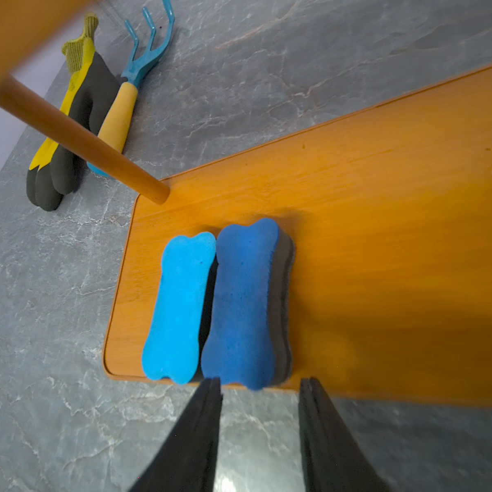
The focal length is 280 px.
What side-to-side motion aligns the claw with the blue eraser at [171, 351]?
My estimate is 4.2 cm left.
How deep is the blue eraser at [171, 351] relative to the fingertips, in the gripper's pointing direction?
Roughly 3.4 cm ahead of the tips.
